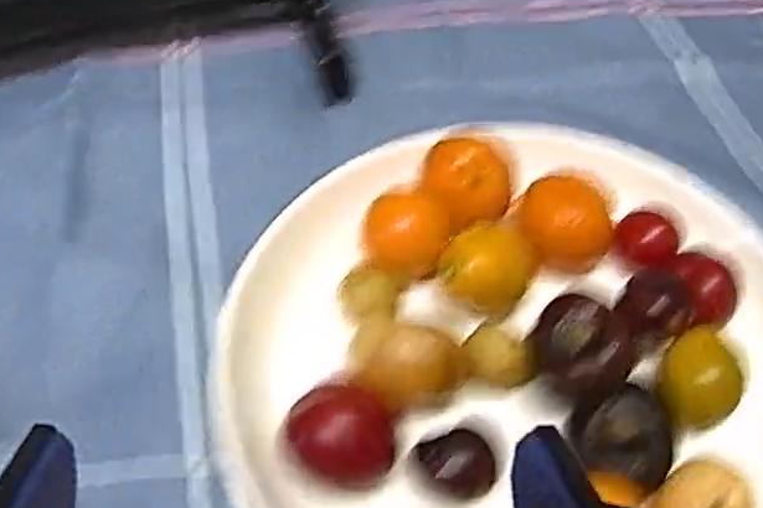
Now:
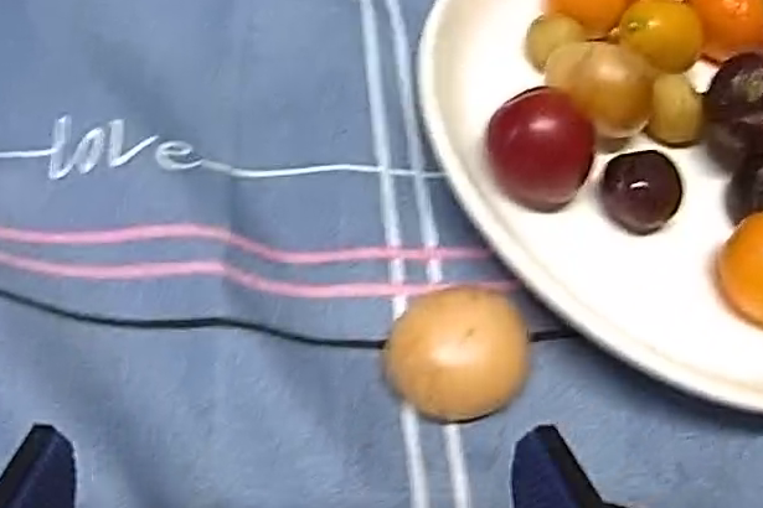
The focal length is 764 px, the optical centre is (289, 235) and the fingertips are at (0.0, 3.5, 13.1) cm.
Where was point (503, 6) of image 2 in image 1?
[317, 253]
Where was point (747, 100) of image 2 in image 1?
[570, 352]
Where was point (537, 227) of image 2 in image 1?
out of view
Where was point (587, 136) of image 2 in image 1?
[387, 426]
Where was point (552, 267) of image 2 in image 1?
out of view
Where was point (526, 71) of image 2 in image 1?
[341, 330]
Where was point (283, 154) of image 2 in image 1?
[100, 448]
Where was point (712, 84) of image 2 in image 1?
[536, 330]
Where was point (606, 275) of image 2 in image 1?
out of view
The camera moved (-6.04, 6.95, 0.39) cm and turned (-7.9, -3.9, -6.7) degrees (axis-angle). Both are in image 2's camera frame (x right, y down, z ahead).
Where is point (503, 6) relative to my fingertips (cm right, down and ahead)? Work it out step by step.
Match in image 1: (317, 253)
Lens distortion: too large to triangulate
Depth ~ 31.5 cm
Right of the camera ~ 9.4 cm
Down from the camera ~ -10.0 cm
Offset = (right, down, depth) - fingertips = (9.4, -10.0, 31.5) - (0.0, 3.5, 13.1) = (9.4, -13.5, 18.4) cm
Would the fingertips close on that exact spot? no
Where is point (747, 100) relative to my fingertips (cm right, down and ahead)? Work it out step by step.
Match in image 1: (570, 352)
Lens distortion: too large to triangulate
Depth ~ 25.1 cm
Right of the camera ~ 17.5 cm
Down from the camera ~ -5.1 cm
Offset = (right, down, depth) - fingertips = (17.5, -5.1, 25.1) - (0.0, 3.5, 13.1) = (17.5, -8.6, 12.0) cm
Would the fingertips close on that exact spot? no
